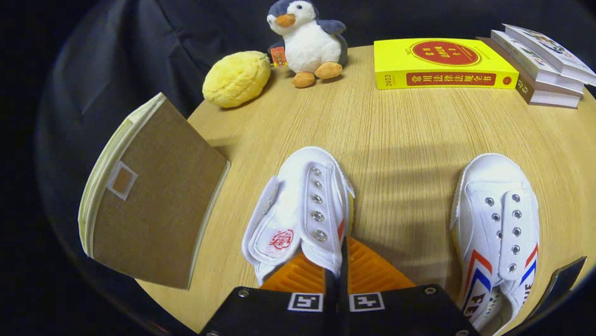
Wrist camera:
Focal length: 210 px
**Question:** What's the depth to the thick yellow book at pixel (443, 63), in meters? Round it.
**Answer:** Looks like 0.22 m.

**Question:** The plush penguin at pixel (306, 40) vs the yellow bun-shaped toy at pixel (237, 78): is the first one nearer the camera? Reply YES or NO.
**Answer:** YES.

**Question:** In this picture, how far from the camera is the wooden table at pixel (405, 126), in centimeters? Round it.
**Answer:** Depth: 24 cm.

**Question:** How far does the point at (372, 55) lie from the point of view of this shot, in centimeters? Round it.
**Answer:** 37 cm from the camera.

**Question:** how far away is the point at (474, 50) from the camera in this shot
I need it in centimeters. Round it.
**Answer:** About 21 cm from the camera.

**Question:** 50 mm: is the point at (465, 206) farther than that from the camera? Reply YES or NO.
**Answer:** YES.

